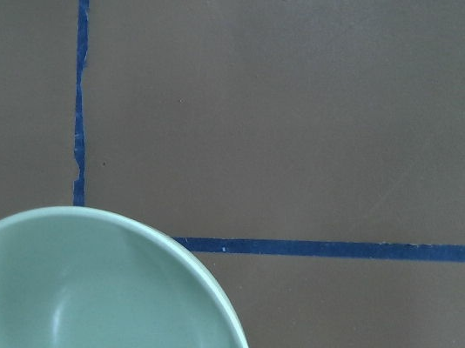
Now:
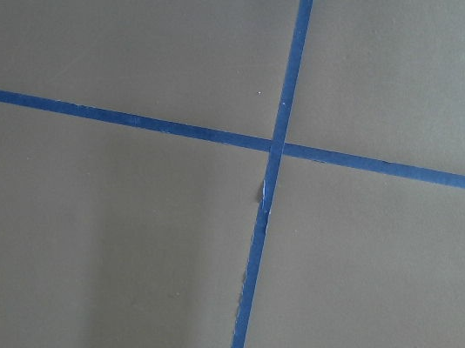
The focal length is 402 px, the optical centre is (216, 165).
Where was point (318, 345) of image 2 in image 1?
out of view
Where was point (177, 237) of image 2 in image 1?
out of view
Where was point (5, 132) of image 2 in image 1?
[316, 296]
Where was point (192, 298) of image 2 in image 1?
out of view
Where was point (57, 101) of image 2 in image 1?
[381, 243]
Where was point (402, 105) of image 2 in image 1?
out of view
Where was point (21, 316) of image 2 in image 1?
out of view
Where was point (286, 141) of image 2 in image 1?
out of view
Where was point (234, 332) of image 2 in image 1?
out of view
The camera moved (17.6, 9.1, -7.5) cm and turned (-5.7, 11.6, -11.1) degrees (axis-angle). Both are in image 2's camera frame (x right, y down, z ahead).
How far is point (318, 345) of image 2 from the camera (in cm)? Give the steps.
In image 1: out of view, so can't triangulate
Depth ≈ 33.3 cm
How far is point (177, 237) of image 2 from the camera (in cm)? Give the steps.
In image 1: out of view, so can't triangulate
Depth ≈ 33.8 cm
